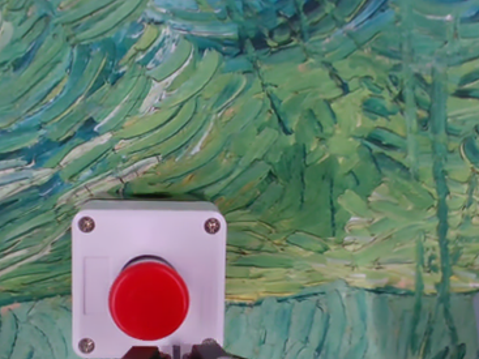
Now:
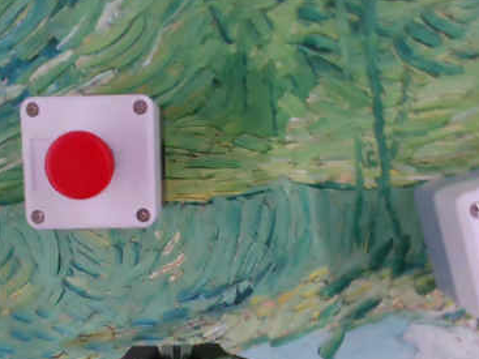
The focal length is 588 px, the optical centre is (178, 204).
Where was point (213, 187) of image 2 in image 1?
[262, 287]
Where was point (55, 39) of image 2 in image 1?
[92, 120]
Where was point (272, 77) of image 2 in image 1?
[333, 173]
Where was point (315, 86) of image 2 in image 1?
[378, 185]
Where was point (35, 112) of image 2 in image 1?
[90, 228]
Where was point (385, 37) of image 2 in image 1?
[454, 136]
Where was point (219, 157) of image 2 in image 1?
[271, 255]
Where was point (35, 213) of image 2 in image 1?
[84, 341]
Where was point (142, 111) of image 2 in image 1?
[215, 230]
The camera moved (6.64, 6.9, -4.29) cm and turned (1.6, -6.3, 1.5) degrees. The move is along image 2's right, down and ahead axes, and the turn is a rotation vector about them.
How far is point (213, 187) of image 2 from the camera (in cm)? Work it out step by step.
Same point in image 1: (262, 287)
Lens distortion: small
With the camera's turn undone = (262, 287) rotated by (-1.6, 6.3, -1.5) degrees = (332, 303)
Parallax in x = 332 − 213 = 119 px
Pixels from centre = 332 − 178 = 154 px
Depth = (focal length × move right − pixels from centre × move ahead) / parallax = (588 × 6.64 − 154 × (-4.29)) / 119 = (3904.32 − (-660.66)) / 119 = 4564.98 / 119 = 38.4 cm
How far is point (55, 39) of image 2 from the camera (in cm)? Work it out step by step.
Same point in image 1: (92, 120)
Lens distortion: small
With the camera's turn undone = (92, 120) rotated by (-1.6, 6.3, -1.5) degrees = (156, 139)
Parallax in x = 156 − 55 = 101 px
Pixels from centre = 156 − 178 = -22 px
Depth = (focal length × move right − pixels from centre × move ahead) / parallax = (588 × 6.64 − (-22) × (-4.29)) / 101 = (3904.32 − 94.38) / 101 = 3809.94 / 101 = 37.7 cm
